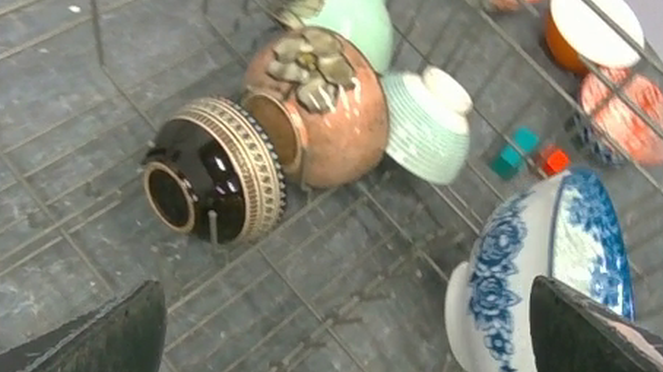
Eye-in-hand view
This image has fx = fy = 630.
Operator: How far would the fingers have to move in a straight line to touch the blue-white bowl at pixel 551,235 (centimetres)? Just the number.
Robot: 11.9
